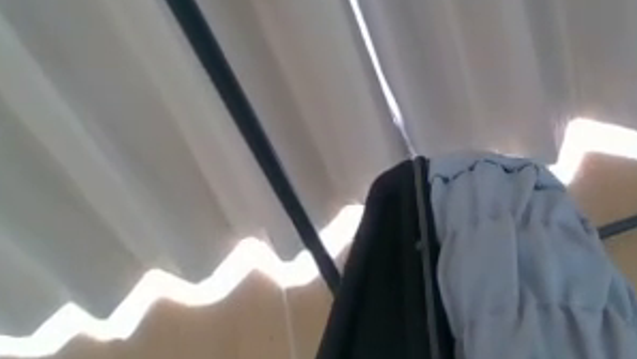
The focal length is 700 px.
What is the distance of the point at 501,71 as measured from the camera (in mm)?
1021

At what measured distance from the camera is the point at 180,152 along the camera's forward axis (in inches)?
43.18

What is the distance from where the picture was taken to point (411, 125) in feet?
3.476

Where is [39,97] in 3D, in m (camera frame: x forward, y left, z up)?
(0.982, 0.372, 0.109)

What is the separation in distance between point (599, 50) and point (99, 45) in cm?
71.6

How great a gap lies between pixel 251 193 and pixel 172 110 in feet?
0.604

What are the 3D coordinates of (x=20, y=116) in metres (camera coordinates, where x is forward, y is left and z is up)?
(1.025, 0.415, 0.087)

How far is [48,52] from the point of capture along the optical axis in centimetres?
93.2

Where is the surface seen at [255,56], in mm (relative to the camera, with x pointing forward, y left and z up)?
(988, 84, 169)

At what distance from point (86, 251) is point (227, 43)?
0.467 meters

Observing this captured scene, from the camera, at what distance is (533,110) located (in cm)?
106.8

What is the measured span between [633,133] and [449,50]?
0.373 m

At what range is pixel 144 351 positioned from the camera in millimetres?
1175

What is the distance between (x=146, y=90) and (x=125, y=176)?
147mm

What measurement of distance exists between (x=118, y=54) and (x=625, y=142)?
79.9cm

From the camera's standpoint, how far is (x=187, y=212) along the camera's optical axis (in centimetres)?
116.3

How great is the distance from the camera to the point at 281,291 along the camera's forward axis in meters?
1.159

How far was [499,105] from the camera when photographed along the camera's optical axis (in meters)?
1.069
